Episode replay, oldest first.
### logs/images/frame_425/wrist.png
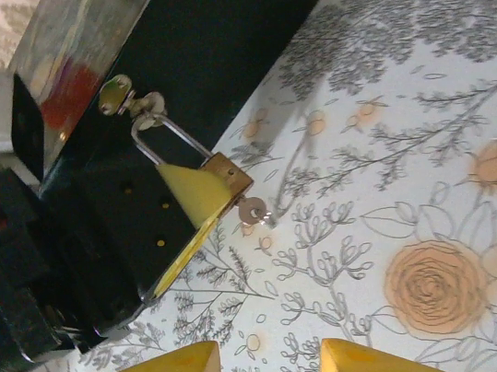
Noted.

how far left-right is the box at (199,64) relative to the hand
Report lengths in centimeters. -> Around 3.7 cm to the left.
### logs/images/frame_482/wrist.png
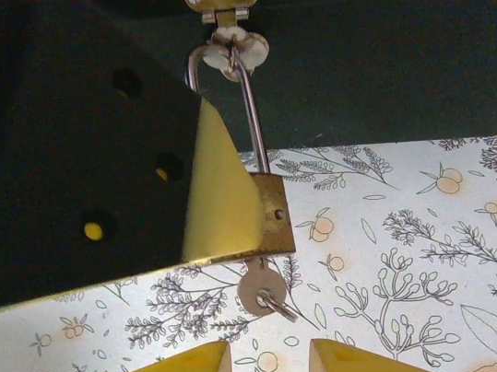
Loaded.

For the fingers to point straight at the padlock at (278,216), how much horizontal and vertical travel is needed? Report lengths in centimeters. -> 0.3 cm to the right and 2.5 cm up to line up with the padlock at (278,216).
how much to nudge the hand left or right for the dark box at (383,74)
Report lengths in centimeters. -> Roughly 4.7 cm to the right for the dark box at (383,74).
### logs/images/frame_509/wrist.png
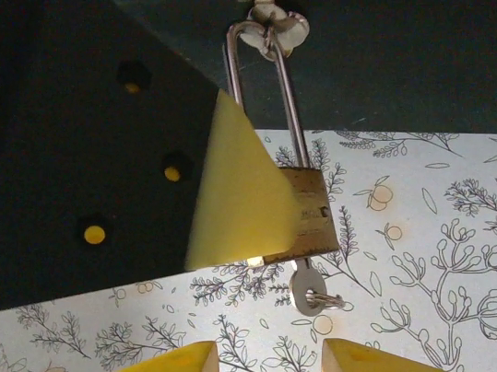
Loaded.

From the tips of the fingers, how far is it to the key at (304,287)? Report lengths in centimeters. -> It's 2.1 cm.
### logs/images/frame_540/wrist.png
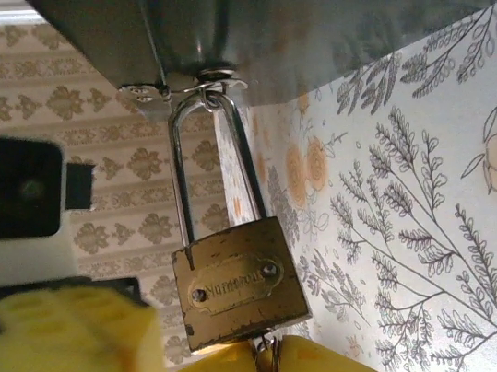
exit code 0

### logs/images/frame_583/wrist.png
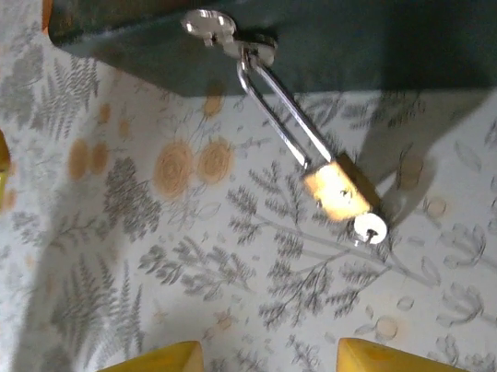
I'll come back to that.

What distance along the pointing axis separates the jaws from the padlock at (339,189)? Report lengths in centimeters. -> 6.8 cm more.
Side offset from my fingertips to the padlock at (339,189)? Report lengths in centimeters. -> 2.9 cm to the right or so.
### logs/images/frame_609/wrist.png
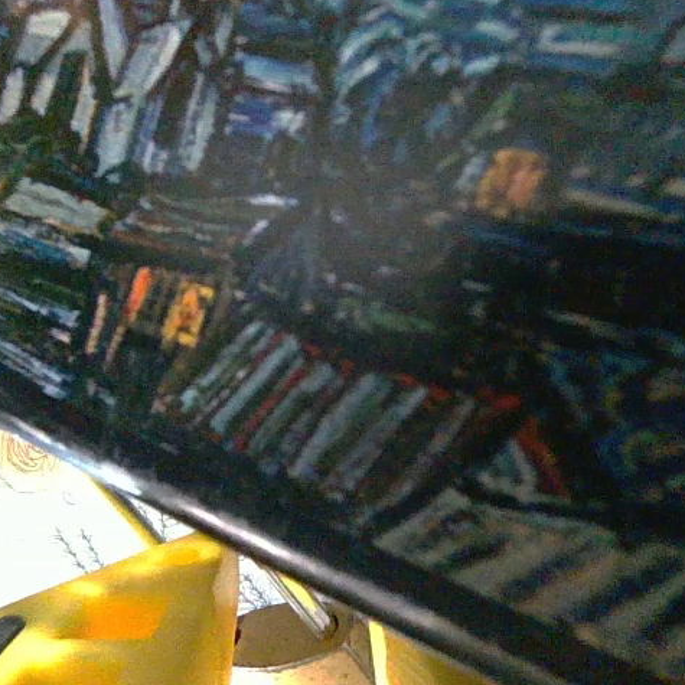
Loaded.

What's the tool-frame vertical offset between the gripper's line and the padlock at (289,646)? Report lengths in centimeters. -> Roughly 4.0 cm down.
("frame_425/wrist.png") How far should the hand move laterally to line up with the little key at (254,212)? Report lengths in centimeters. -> Probably 0.6 cm to the left.
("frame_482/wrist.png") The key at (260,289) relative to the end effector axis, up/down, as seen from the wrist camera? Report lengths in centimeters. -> Go 0.7 cm up.
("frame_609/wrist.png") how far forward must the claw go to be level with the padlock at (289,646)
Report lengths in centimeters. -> 1.2 cm forward.
